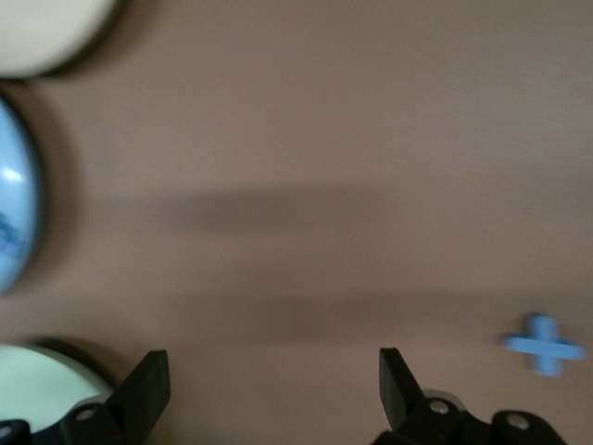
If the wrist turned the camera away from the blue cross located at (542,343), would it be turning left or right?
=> left
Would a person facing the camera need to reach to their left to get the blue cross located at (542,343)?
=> yes
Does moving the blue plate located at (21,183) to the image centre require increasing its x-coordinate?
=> yes
